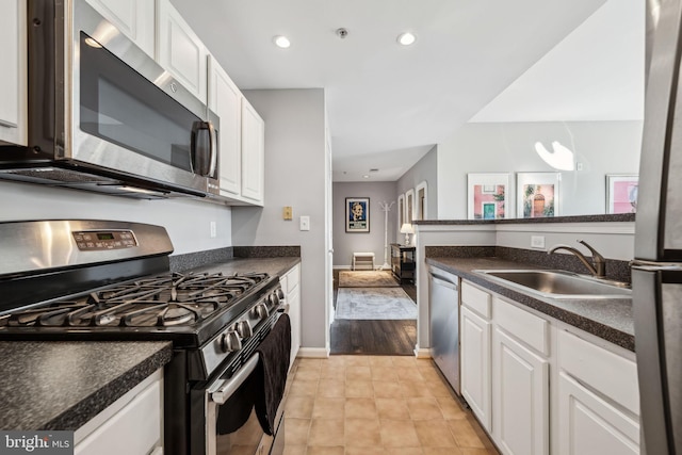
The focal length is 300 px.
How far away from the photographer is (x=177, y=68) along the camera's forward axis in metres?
1.29

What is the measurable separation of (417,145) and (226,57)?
3.27 metres

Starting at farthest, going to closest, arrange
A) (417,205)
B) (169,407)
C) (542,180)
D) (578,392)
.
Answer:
(417,205) → (542,180) → (578,392) → (169,407)

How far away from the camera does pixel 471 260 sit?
92.0 inches

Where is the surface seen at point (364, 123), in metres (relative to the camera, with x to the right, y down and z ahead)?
(0.29, -1.27, 3.63)

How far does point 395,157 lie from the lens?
18.1ft

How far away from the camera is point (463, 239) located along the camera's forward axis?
255 centimetres

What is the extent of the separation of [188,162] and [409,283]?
5.20 metres

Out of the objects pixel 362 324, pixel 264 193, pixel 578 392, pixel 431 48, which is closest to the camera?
pixel 578 392

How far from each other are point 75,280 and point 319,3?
5.68 feet

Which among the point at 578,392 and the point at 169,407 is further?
the point at 578,392

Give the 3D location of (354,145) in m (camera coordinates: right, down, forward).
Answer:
(0.21, -1.28, 4.68)

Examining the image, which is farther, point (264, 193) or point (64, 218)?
point (264, 193)

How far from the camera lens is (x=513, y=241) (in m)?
2.31

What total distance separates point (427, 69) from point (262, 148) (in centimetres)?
147

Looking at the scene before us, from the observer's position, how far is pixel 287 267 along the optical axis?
6.50 ft

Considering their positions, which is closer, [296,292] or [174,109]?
[174,109]

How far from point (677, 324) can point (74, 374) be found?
97 cm

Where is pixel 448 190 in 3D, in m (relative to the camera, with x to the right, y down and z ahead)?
(1.62, -0.56, 4.51)

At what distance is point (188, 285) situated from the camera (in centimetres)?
123

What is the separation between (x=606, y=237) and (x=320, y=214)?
73.5 inches

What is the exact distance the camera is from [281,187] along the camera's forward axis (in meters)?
2.60

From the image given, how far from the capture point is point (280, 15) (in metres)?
1.72
